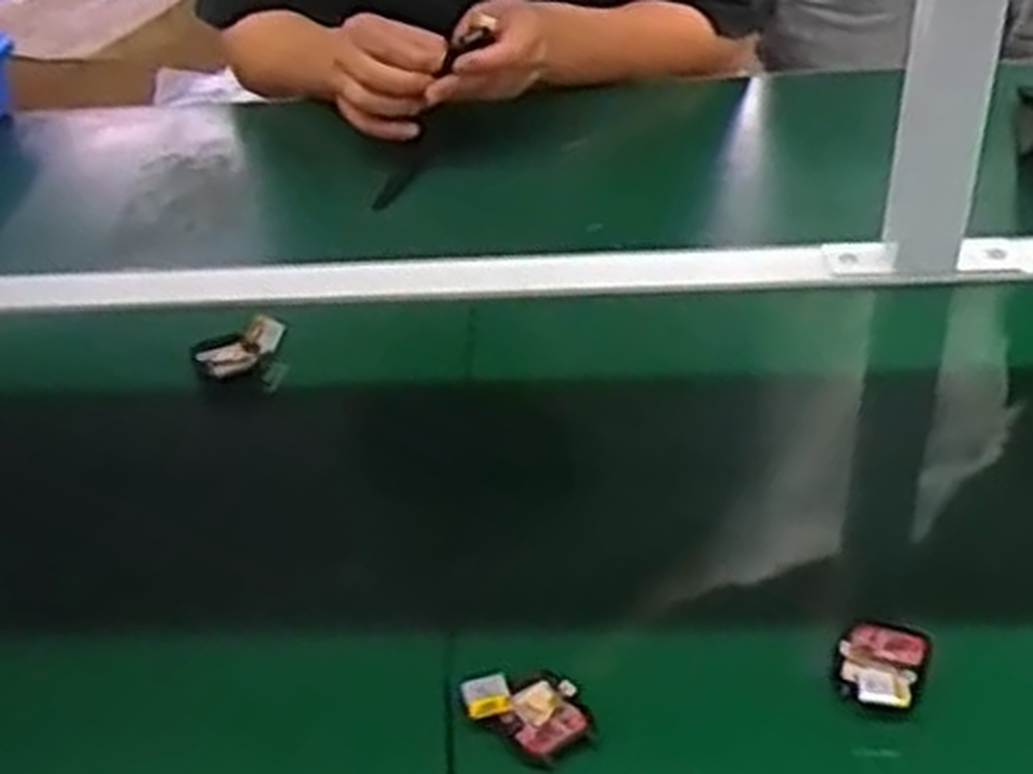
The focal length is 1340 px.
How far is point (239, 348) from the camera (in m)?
0.871
